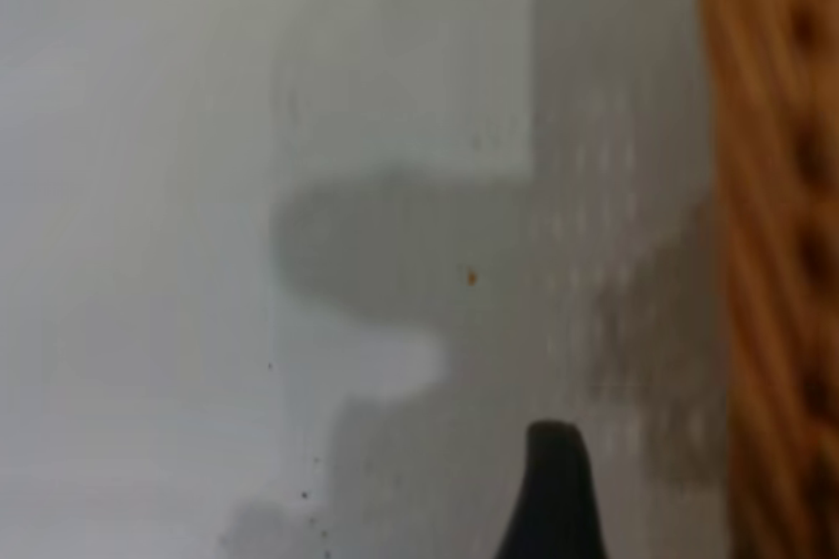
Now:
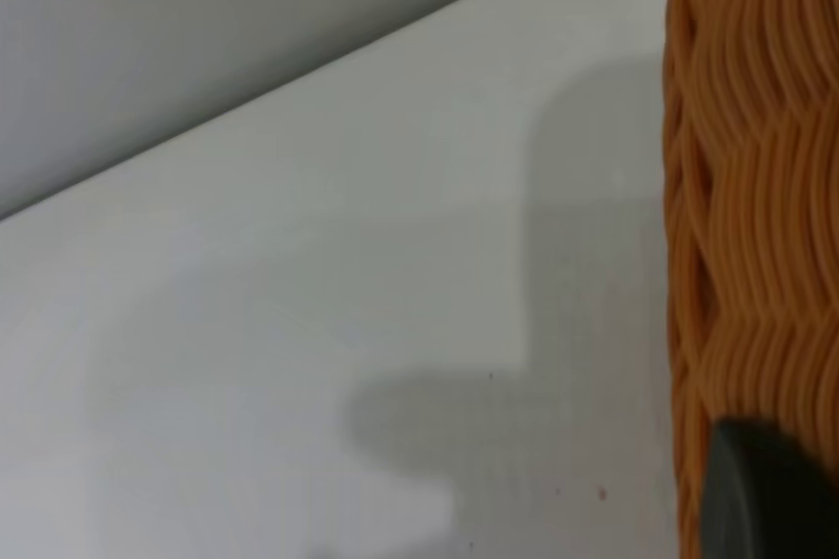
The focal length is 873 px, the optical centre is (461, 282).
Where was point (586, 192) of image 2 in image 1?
out of view
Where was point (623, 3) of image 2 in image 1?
out of view
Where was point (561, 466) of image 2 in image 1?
[424, 218]
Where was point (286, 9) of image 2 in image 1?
out of view
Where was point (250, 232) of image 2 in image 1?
out of view
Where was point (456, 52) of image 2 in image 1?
out of view
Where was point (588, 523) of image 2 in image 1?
[464, 300]
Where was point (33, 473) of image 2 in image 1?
out of view
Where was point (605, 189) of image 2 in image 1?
out of view
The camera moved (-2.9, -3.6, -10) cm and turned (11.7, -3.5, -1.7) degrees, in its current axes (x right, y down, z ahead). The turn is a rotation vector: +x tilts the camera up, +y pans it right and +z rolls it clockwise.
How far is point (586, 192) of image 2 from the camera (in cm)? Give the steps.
Match in image 1: out of view, so can't triangulate
Depth by eye ≈ 31.0 cm
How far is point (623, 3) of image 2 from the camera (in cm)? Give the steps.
Match in image 1: out of view, so can't triangulate
Depth by eye ≈ 32.7 cm
